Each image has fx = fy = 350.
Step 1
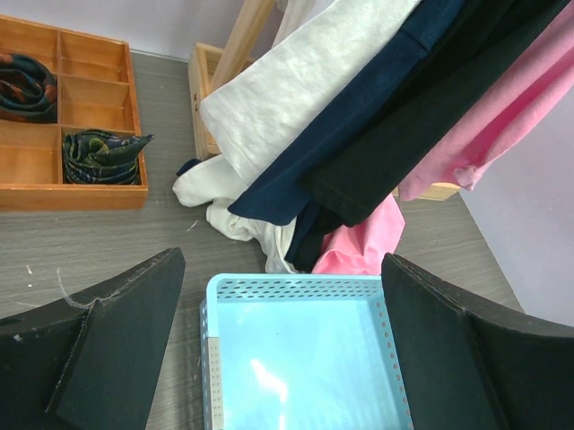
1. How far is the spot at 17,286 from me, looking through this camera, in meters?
0.352 meters or so.
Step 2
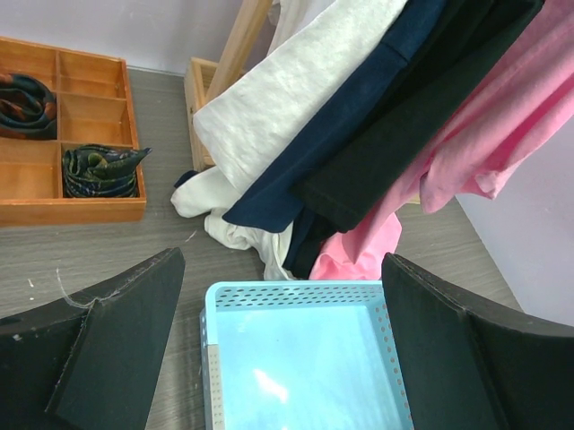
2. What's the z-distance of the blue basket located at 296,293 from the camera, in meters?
About 0.446 meters from the camera.
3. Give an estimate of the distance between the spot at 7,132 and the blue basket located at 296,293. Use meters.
Just about 0.376 meters.
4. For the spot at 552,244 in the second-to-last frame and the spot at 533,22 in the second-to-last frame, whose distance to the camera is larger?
That's the spot at 552,244 in the second-to-last frame.
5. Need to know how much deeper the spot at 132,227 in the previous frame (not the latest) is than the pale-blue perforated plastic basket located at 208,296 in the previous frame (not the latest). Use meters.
It's 0.083 meters deeper.
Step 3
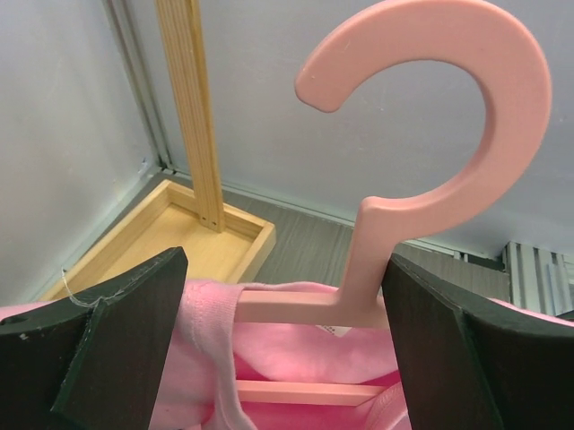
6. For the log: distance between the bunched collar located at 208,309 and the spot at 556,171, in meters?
Estimated: 0.582 meters.
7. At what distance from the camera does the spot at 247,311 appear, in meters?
Roughly 0.150 meters from the viewpoint.
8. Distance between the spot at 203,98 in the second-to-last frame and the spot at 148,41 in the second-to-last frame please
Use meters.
0.144 meters or so.
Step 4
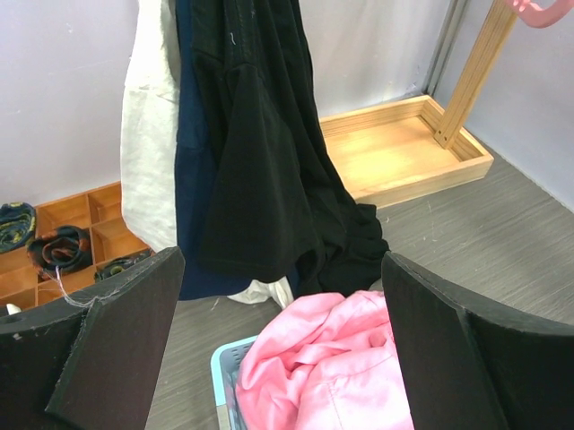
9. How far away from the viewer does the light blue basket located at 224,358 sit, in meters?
The camera is 0.429 meters from the light blue basket located at 224,358.
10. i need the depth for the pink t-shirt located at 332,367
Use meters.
Approximately 0.398 meters.
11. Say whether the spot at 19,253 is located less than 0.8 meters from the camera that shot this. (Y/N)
Y.
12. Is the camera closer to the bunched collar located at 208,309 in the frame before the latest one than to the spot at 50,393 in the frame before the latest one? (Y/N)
N.
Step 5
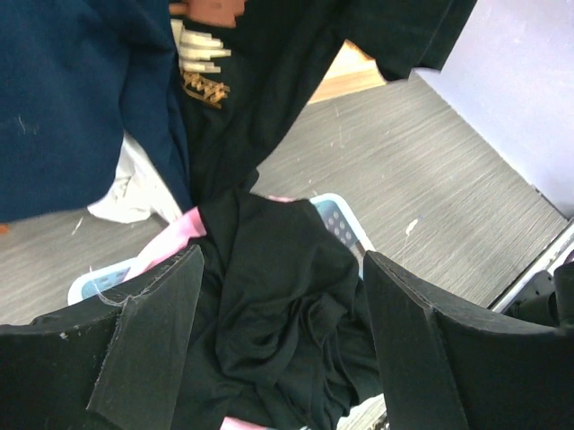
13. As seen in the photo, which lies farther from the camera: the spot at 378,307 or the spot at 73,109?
The spot at 73,109, it's more distant.
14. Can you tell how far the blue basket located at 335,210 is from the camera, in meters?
0.413 meters or so.
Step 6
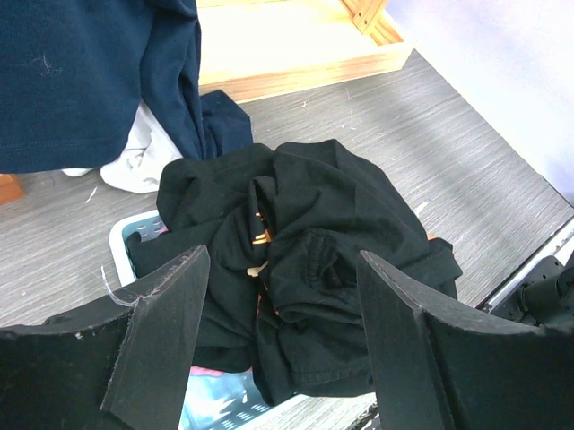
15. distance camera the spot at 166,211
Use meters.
That's 0.327 meters.
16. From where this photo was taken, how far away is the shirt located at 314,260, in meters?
It's roughly 0.255 meters from the lens.
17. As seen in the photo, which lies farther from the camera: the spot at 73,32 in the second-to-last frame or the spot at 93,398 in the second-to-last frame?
The spot at 73,32 in the second-to-last frame is further.
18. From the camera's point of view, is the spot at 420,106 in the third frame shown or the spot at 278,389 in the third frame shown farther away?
Probably the spot at 420,106 in the third frame shown.
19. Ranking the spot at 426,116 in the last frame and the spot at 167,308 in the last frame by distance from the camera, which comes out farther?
My answer is the spot at 426,116 in the last frame.
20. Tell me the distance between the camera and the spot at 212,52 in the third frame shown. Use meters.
Estimated at 0.571 meters.
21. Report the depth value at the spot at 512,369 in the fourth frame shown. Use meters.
About 0.064 meters from the camera.
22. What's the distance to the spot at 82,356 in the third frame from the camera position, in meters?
About 0.075 meters.
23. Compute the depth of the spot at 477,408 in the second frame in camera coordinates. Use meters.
The camera is 0.077 meters from the spot at 477,408 in the second frame.
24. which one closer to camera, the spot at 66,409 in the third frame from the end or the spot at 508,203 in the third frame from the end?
I'd say the spot at 66,409 in the third frame from the end.
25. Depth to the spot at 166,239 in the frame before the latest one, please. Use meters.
That's 0.337 meters.
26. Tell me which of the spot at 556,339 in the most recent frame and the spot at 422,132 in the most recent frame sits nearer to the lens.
The spot at 556,339 in the most recent frame is in front.
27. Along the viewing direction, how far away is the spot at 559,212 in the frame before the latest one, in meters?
Around 0.618 meters.
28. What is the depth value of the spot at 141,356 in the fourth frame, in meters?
Depth: 0.107 meters.
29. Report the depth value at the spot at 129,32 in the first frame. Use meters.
0.560 meters from the camera.
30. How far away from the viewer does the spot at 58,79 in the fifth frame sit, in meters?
About 0.200 meters from the camera.
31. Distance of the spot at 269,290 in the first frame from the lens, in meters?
Somewhere near 0.436 meters.
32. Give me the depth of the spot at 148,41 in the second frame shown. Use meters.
About 0.579 meters from the camera.
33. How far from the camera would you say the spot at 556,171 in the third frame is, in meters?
Close to 0.518 meters.
